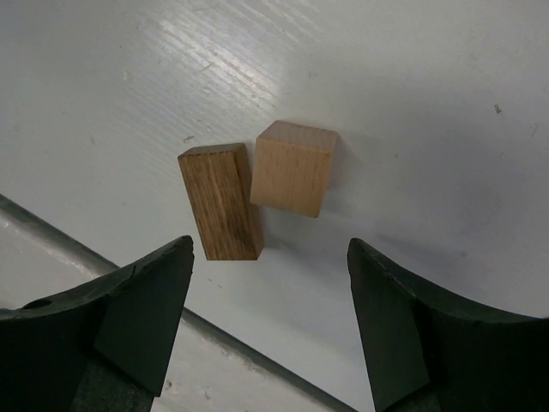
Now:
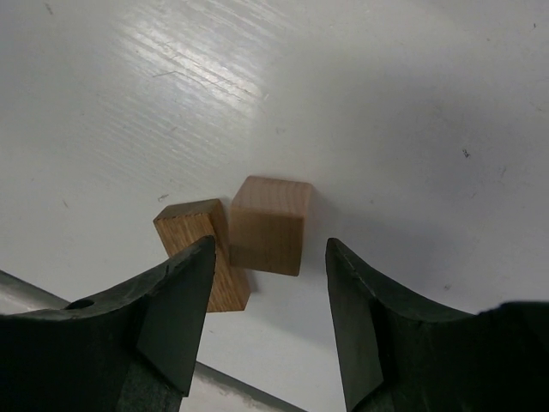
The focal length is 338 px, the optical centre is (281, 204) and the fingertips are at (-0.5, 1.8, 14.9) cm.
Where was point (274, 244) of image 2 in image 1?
[298, 181]
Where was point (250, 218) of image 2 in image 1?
[277, 151]
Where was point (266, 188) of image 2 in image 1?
[293, 130]
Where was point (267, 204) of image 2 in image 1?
[294, 141]
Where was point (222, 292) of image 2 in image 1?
[237, 238]
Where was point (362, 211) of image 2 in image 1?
[387, 164]
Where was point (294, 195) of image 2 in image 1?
[321, 138]
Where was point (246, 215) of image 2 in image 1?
[273, 148]
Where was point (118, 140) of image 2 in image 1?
[151, 75]
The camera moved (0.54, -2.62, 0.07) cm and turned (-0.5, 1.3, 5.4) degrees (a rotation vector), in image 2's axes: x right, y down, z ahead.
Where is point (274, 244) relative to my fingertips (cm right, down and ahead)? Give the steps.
Match in image 1: (298, 181)
Lens distortion: small
Corrected for the turn = (298, 181) rotated by (0.5, -1.3, -5.4) degrees = (288, 177)
Parallax in y = 177 - 244 = -67 px
Pixels from centre = 177 - 204 = -27 px
Depth = (focal length * move down - pixels from centre * move ahead) / parallax = (338 * (-2.62) - (-27) * 0.07) / (-67) = (-885.56 - (-1.89)) / (-67) = -883.67 / (-67) = 13.2 cm
Right of the camera = (x - centre x) * depth / focal length = (274 - 281) * 13.2 / 338 = -0.3 cm
Down from the camera = (y - centre y) * depth / focal length = (244 - 204) * 13.2 / 338 = 1.6 cm
Offset = (right, down, depth) - fingertips = (-0.3, 1.6, 13.2) - (-0.5, 1.8, 14.9) = (0.2, -0.2, -1.7) cm
Between the fingers? maybe
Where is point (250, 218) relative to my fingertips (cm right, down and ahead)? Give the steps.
Match in image 1: (277, 151)
Lens distortion: small
Corrected for the turn = (277, 151) rotated by (0.5, -1.3, -5.4) degrees = (264, 149)
Parallax in y = 149 - 218 = -69 px
Pixels from centre = 149 - 204 = -55 px
Depth = (focal length * move down - pixels from centre * move ahead) / parallax = (338 * (-2.62) - (-55) * 0.07) / (-69) = (-885.56 - (-3.85)) / (-69) = -881.71 / (-69) = 12.8 cm
Right of the camera = (x - centre x) * depth / focal length = (250 - 281) * 12.8 / 338 = -1.2 cm
Down from the camera = (y - centre y) * depth / focal length = (218 - 204) * 12.8 / 338 = 0.5 cm
Offset = (right, down, depth) - fingertips = (-1.2, 0.5, 12.8) - (-0.5, 1.8, 14.9) = (-0.7, -1.3, -2.1) cm
Between the fingers? no
